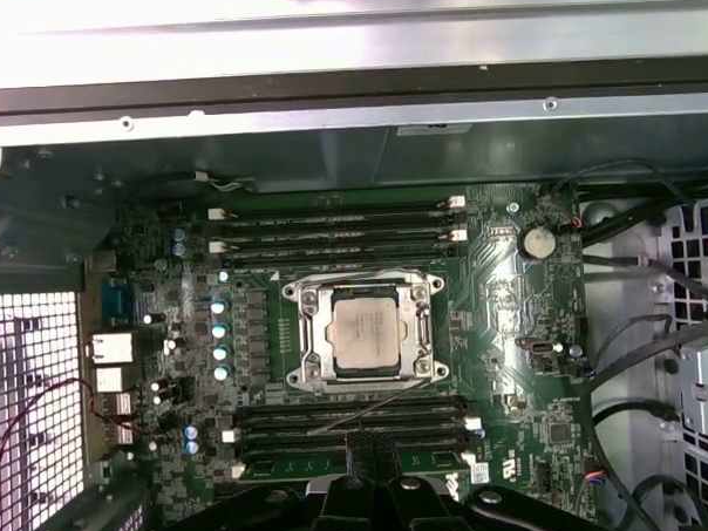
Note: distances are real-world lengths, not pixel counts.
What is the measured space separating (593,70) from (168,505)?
0.323 m

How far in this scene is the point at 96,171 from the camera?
220 mm

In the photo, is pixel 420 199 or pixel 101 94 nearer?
pixel 101 94

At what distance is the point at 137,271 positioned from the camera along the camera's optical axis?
0.964 ft

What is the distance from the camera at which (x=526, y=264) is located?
301mm

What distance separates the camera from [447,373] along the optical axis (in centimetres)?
29.7

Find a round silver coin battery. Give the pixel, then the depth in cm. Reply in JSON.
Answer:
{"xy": [536, 243], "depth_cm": 29.6}

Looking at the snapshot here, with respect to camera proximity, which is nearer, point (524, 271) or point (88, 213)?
point (88, 213)

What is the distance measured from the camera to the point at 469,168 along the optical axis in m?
0.263

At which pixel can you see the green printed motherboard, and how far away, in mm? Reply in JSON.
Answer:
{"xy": [498, 337], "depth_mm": 299}

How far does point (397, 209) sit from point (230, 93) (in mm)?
165

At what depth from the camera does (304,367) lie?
0.950 feet

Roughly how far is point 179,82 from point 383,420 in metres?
0.225

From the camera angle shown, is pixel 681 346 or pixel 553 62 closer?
pixel 553 62

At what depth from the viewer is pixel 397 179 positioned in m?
0.284

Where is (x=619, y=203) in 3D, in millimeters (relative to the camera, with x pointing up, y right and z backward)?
(42, 182, -321)

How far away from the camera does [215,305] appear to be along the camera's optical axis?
287 millimetres

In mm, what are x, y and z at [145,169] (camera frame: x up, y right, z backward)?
(48, -104, -230)

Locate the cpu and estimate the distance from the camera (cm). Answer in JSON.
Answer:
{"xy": [366, 337], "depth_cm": 28.9}

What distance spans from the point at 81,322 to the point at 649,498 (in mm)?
377
